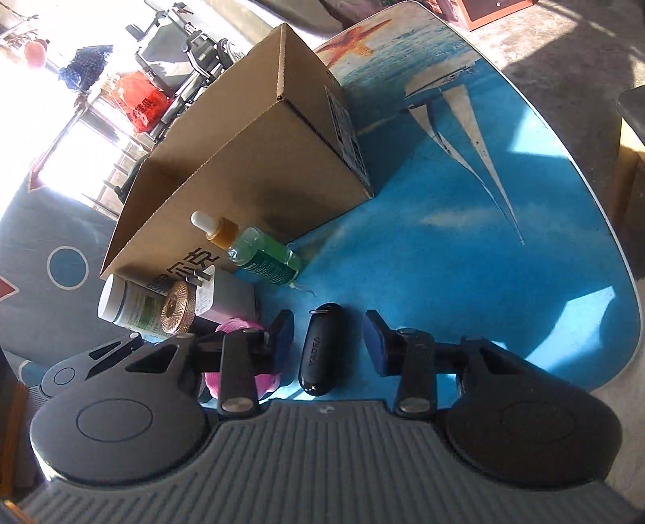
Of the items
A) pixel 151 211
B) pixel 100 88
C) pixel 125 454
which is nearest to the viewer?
pixel 125 454

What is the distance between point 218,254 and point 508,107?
11.60 inches

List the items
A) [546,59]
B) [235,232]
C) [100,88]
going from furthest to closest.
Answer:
[100,88] → [546,59] → [235,232]

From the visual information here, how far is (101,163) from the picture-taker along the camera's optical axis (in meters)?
1.412

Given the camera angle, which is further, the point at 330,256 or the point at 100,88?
the point at 100,88

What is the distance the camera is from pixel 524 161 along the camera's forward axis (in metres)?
0.174

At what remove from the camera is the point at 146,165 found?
41.9cm

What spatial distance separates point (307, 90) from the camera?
0.681 feet

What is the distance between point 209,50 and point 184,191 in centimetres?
157.4

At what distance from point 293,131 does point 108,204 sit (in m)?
1.739

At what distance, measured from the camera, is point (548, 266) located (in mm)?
140

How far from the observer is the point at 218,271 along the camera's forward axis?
25.2cm

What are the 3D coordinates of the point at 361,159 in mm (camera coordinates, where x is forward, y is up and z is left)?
(257, 75, -29)

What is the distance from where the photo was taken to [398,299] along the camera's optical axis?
0.628 feet

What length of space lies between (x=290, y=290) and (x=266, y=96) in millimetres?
270

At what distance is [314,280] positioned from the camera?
0.241 m

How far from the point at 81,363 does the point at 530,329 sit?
0.883ft

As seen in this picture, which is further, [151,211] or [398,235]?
[151,211]

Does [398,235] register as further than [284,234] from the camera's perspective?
No

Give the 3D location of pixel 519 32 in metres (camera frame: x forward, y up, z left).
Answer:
(0.819, 0.877, -0.791)

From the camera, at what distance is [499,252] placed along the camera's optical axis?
163 mm

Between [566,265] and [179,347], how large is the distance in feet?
0.620

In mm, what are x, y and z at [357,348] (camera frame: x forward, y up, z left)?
(192, -69, -20)
